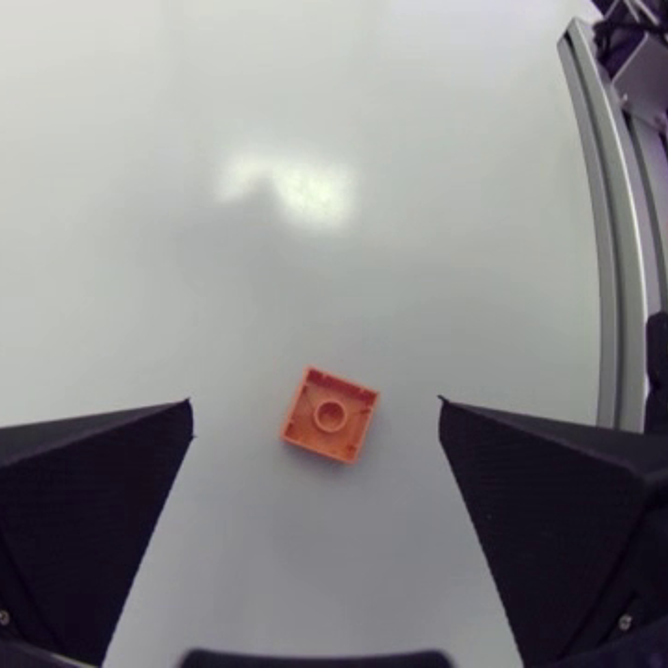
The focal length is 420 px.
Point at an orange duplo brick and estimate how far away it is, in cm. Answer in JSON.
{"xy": [329, 414], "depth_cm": 17.1}
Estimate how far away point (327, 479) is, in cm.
17.5
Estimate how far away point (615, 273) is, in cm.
20.2
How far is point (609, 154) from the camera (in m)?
0.214
